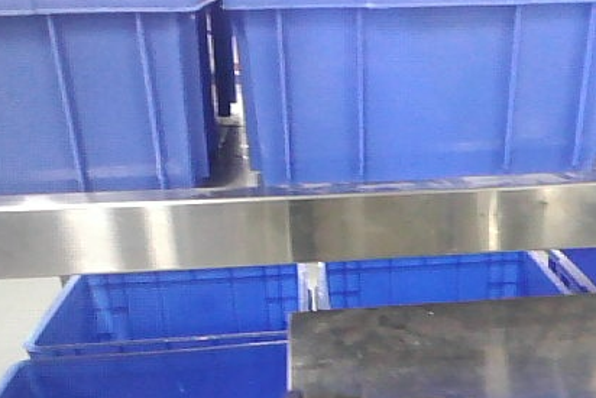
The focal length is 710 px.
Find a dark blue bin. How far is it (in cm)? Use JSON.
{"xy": [496, 275], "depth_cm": 128.7}
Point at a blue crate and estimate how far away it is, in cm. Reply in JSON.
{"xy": [378, 80], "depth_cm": 63.1}
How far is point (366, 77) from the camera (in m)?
0.630
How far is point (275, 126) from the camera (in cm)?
64.9
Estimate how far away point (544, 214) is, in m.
0.608
